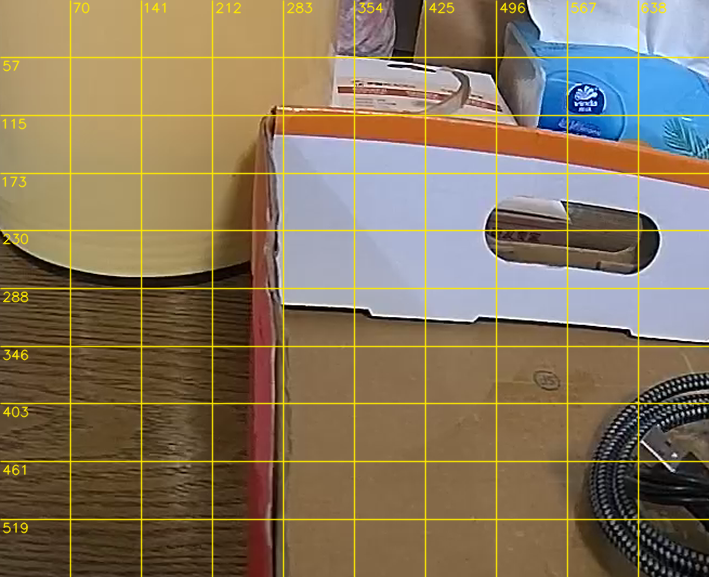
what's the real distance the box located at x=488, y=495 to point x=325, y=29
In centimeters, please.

17.2

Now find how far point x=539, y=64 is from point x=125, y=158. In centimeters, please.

21.4

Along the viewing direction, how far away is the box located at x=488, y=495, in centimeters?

23.0

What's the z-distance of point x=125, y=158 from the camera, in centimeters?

26.2

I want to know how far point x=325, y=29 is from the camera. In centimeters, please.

28.6

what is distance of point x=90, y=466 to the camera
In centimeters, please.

22.2

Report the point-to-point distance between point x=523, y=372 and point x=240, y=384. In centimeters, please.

9.7

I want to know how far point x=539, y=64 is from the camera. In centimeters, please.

38.0

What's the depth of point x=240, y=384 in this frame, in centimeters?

25.5

